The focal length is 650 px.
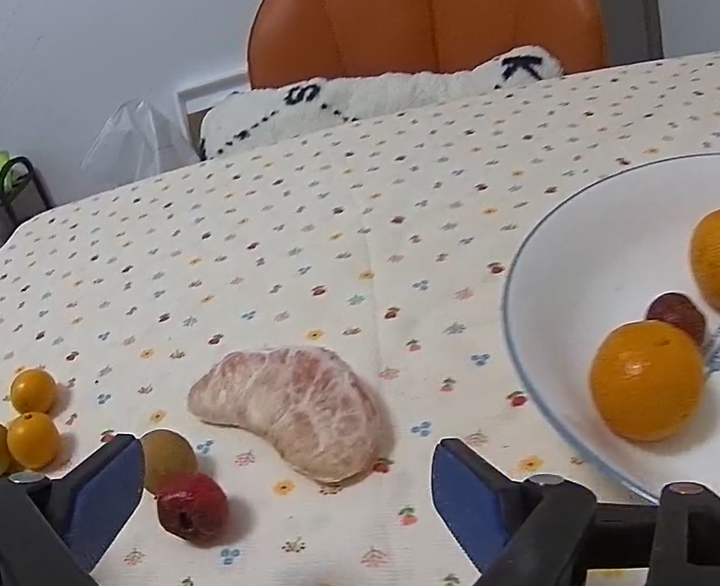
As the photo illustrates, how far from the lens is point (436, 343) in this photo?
27.8 centimetres

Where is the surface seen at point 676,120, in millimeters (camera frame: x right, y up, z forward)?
(216, 115, 391)

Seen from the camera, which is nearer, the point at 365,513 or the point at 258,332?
the point at 365,513

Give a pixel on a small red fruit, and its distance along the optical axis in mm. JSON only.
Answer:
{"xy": [192, 505], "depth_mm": 208}

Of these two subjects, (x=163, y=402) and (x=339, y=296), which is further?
(x=339, y=296)

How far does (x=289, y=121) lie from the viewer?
0.77 metres

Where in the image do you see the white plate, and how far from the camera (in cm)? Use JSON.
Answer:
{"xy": [554, 275], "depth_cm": 24.8}

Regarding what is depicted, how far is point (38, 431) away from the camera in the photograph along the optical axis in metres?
0.26

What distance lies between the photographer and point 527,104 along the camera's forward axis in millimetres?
474

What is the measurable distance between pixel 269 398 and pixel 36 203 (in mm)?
1845

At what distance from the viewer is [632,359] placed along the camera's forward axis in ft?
0.62

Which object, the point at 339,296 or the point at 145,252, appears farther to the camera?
the point at 145,252

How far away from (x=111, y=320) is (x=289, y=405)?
165mm

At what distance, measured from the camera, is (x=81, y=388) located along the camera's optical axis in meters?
0.31

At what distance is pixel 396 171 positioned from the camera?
1.401 ft

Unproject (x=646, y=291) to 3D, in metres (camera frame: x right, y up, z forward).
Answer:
(0.122, 0.001, 0.257)

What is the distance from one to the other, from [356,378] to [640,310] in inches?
4.74

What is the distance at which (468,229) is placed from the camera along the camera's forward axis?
1.133 feet

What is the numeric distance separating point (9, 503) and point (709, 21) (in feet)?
5.57
